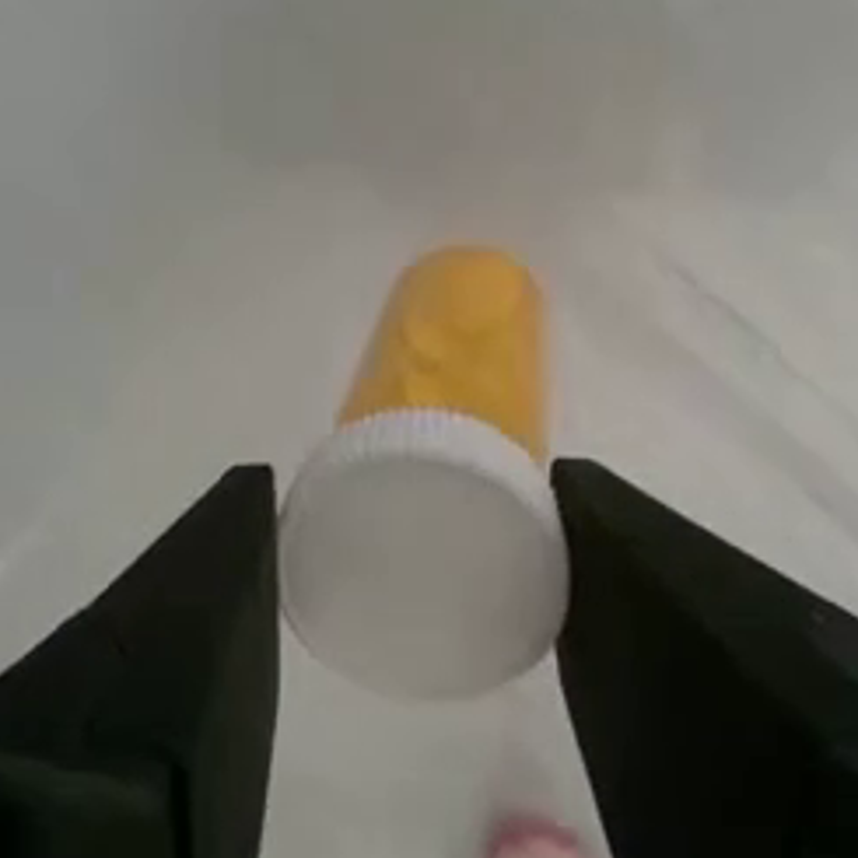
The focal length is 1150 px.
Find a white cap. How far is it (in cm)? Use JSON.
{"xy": [421, 544], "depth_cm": 9.8}
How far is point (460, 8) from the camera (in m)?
0.175
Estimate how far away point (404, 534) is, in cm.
9.8
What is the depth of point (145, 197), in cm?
19.5
